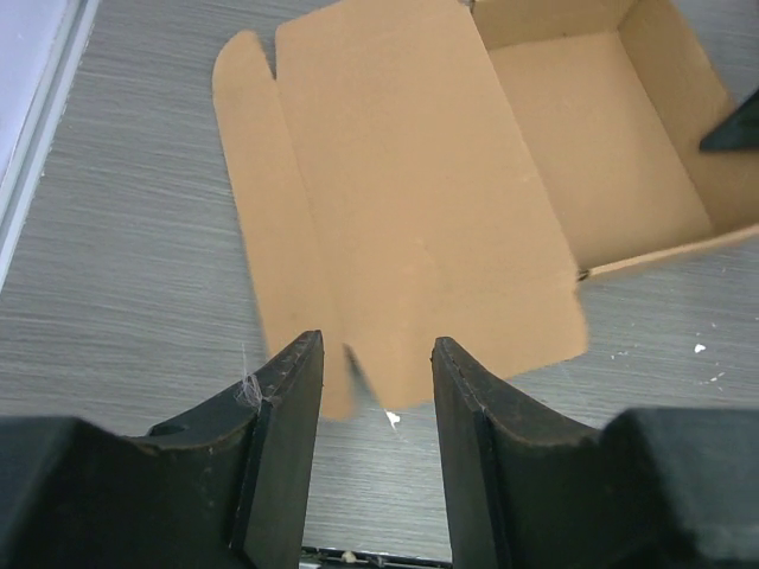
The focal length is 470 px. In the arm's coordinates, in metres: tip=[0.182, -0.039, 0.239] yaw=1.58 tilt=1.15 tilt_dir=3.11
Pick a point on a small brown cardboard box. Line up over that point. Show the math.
Small brown cardboard box: at (439, 162)
Going straight down, the gripper lands at: (347, 382)
Gap right in the image ≈ 0.067 m
Gap up in the image ≈ 0.166 m
Image right, in the arm's axes = (cos(yaw), sin(yaw)) = (cos(1.58), sin(1.58)) = (-0.009, 1.000)
Image up, in the arm's axes = (-sin(yaw), cos(yaw)) = (-1.000, -0.009)
Move = gap right * image right + gap up * image up = 0.067 * (-0.009, 1.000) + 0.166 * (-1.000, -0.009) = (-0.167, 0.066) m
Goal = tip + move = (0.182, -0.039) + (-0.167, 0.066) = (0.015, 0.027) m
Length of the move = sqrt((-0.167)^2 + 0.066^2) = 0.180 m
Lined up to begin with (within 0.02 m)? 0.180 >= 0.02, so no
